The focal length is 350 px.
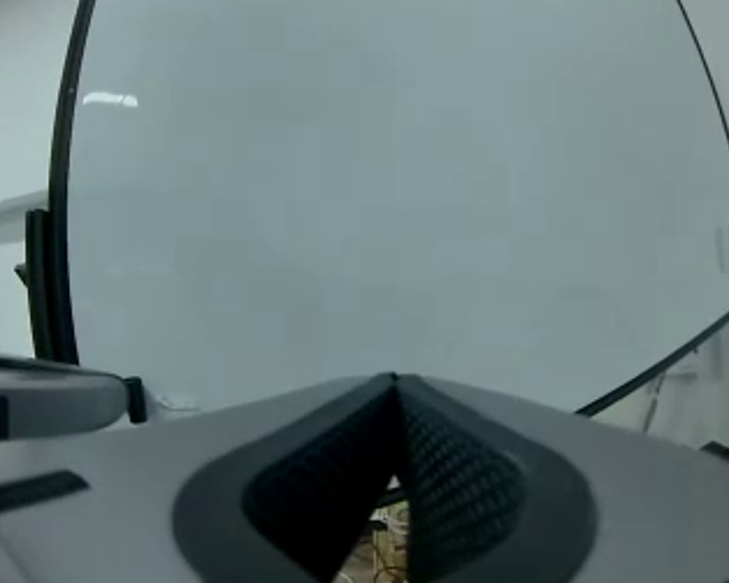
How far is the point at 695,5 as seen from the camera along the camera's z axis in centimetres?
60.6

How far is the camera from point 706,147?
500 millimetres

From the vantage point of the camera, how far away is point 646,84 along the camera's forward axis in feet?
1.38

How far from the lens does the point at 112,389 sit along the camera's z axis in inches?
6.42

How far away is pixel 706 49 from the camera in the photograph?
642 mm

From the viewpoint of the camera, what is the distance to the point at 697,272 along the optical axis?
47.3cm

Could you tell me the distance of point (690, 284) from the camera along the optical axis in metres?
0.47

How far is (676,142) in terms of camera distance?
450mm
